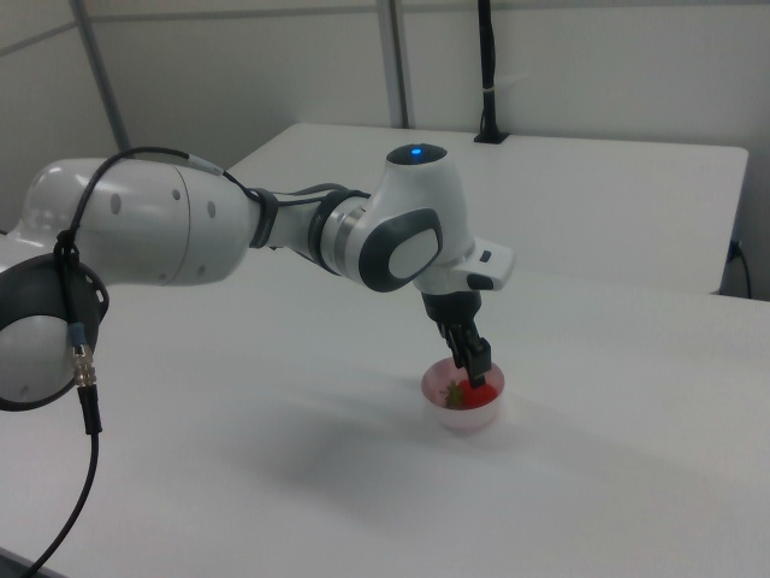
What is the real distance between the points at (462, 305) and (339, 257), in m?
0.189
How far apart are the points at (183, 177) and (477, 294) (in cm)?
42.8
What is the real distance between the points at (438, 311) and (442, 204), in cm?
15.9
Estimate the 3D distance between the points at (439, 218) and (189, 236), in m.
0.311
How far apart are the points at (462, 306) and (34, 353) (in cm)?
53.0
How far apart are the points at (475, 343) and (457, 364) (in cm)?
12.3
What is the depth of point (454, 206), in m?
0.834
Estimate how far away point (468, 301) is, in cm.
91.7
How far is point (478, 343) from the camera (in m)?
0.928
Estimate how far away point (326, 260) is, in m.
0.838
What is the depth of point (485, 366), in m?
0.961
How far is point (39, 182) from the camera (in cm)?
58.1
